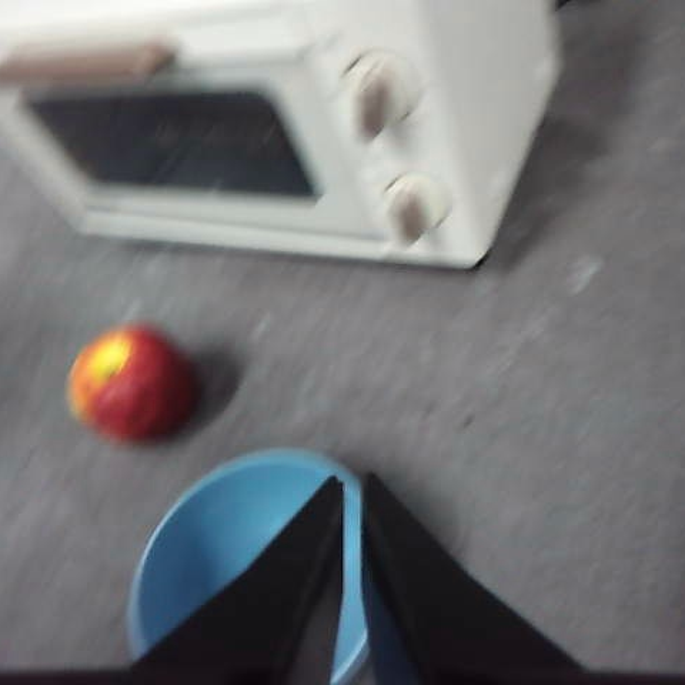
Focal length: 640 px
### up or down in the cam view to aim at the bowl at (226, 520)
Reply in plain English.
The gripper should go down.

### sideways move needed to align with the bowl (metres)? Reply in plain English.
From here, 0.065 m left.

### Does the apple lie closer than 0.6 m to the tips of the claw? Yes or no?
yes

